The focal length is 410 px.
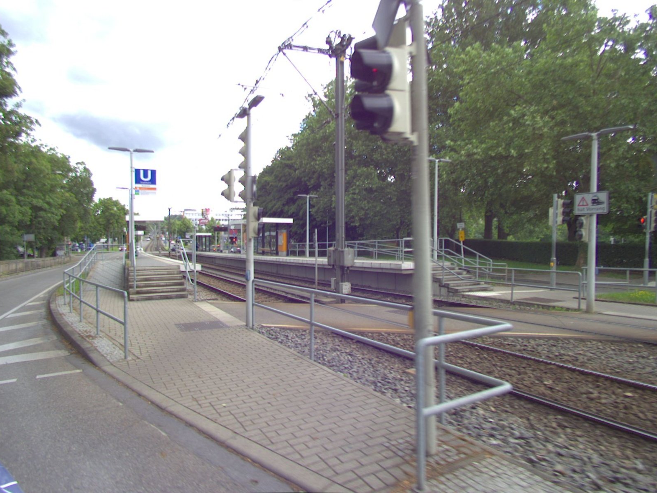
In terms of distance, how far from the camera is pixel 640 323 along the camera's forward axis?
830 centimetres

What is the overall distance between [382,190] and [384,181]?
18.7 ft

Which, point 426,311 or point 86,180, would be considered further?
point 86,180

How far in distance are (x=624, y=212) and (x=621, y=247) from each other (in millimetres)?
9475

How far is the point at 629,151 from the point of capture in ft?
61.3

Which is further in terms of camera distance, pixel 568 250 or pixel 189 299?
pixel 568 250

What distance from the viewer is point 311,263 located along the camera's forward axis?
21511 millimetres

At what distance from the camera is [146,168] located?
1385 cm

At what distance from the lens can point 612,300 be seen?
11552mm

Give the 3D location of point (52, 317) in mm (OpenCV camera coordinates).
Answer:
(-6585, 1647, 9333)

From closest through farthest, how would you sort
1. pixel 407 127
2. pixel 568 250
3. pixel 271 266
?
pixel 407 127, pixel 271 266, pixel 568 250

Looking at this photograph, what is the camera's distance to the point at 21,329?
7.81 metres

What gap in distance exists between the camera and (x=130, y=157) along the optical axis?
1364cm

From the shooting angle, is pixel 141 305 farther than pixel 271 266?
No

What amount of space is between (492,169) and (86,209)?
53097mm

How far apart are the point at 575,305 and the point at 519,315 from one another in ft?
9.30

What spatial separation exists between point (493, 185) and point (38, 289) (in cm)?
2127

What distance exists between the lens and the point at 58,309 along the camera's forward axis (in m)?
9.92

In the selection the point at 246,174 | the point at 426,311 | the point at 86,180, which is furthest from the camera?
the point at 86,180

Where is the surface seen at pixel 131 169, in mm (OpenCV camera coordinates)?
(-6798, -2597, 13666)

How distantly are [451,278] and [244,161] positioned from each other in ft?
30.6

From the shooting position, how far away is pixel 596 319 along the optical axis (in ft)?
28.0

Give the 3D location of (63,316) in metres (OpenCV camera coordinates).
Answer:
(-5.89, 1.51, 8.74)
